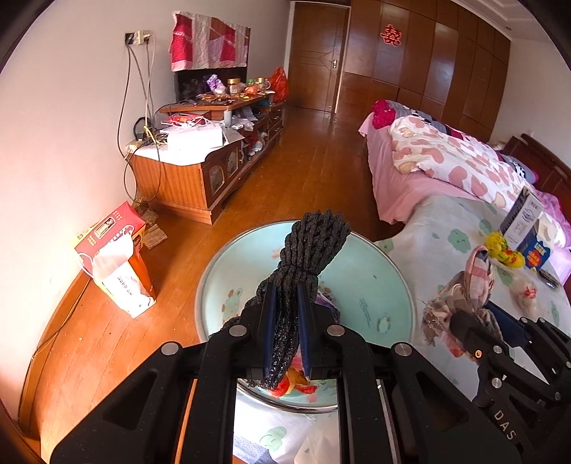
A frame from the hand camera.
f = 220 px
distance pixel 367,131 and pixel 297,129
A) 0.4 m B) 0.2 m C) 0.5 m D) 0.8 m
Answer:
D
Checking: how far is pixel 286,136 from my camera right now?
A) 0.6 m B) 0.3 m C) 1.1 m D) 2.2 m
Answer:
D
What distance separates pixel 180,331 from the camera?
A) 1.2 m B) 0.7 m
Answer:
B
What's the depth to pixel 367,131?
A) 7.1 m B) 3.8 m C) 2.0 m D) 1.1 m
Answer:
C
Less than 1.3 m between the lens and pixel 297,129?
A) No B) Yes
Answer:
A
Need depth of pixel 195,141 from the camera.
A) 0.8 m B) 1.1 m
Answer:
A
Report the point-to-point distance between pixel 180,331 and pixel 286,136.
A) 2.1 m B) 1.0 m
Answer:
A
